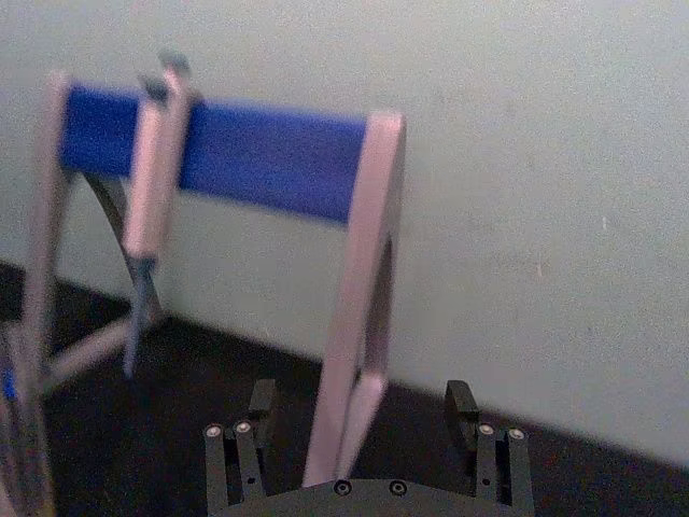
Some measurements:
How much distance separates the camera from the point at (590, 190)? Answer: around 33.5 centimeters
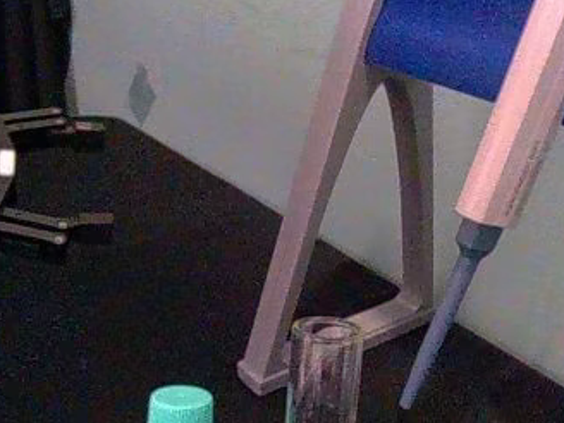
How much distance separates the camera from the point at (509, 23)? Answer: around 29.8 centimeters
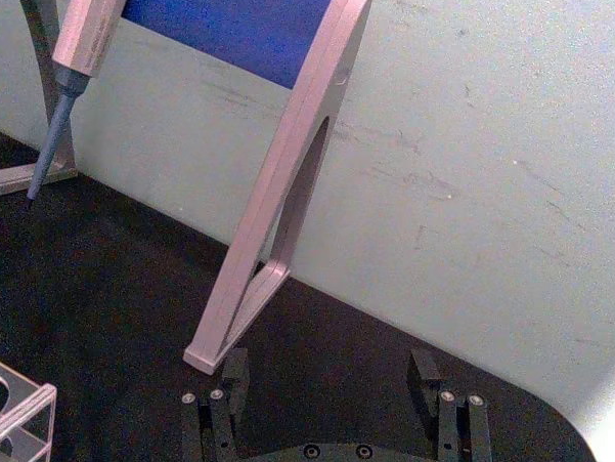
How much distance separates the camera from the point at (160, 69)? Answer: around 42.4 centimeters
